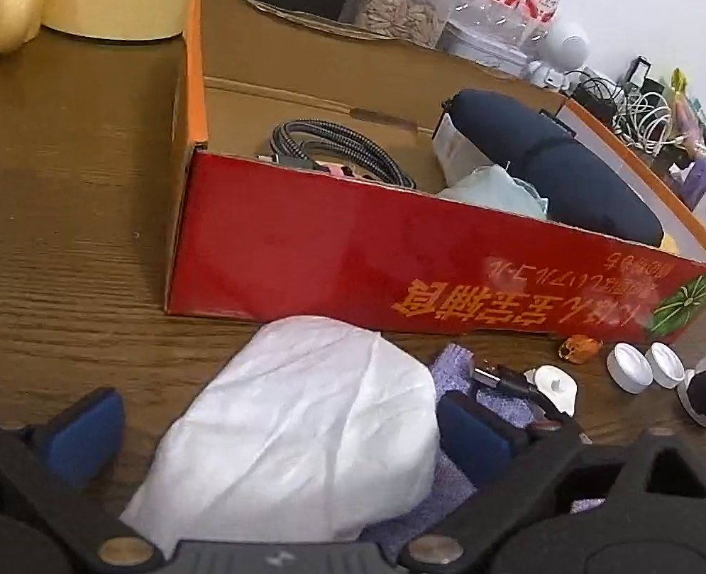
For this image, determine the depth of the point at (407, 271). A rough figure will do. 19 cm
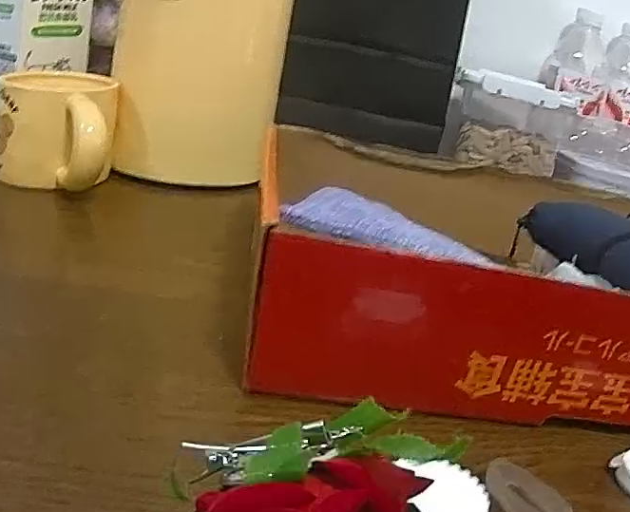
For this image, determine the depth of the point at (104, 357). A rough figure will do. 30 cm
